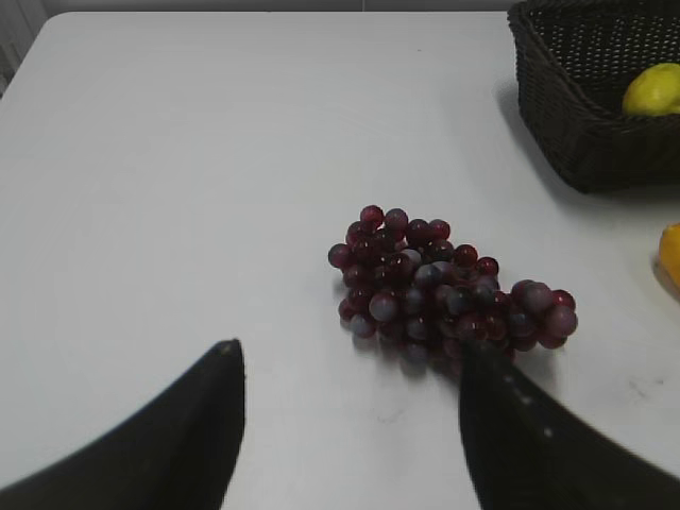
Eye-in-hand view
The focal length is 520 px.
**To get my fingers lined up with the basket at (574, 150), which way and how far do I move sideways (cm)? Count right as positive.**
19.2

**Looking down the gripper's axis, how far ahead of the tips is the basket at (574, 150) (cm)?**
33.8

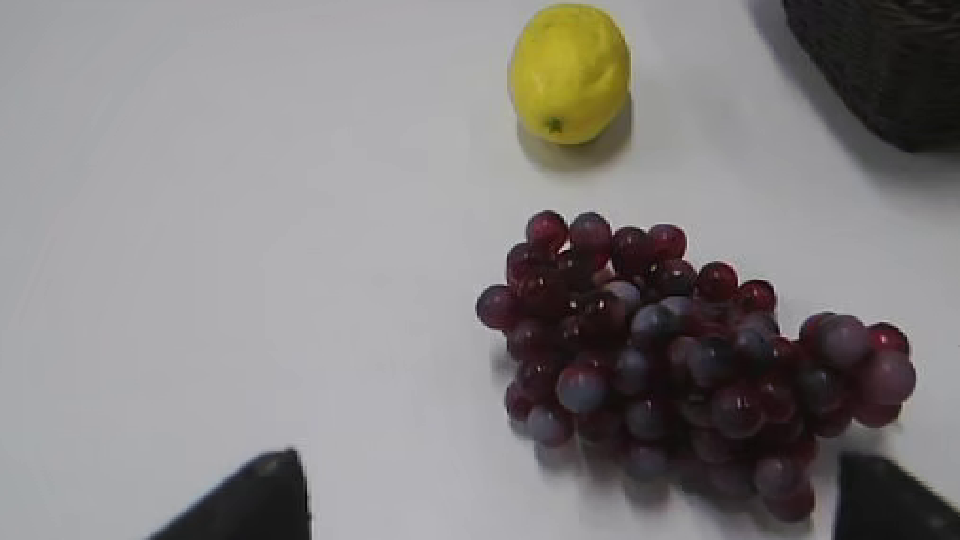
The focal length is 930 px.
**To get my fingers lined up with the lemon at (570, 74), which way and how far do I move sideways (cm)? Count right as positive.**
0.6

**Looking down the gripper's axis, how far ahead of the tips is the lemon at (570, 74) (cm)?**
35.2

